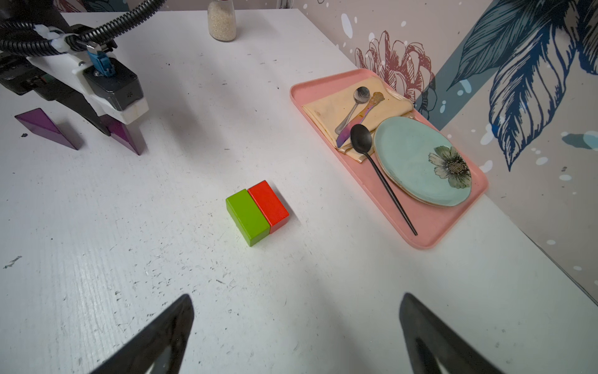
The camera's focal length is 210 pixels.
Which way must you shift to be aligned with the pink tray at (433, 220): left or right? Easy: right.
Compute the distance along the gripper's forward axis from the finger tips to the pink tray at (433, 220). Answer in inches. 9 inches.
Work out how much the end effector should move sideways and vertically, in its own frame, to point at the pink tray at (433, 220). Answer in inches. You'd move 9 inches right and 5 inches down.
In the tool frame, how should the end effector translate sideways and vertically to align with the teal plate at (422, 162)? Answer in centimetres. Shift 24 centimetres right and 6 centimetres down.
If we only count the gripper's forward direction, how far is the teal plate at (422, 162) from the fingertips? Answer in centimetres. I'd say 32 centimetres.
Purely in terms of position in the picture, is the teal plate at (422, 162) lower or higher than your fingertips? In the picture, the teal plate at (422, 162) appears higher than the fingertips.
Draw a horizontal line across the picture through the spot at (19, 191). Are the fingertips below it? Yes.
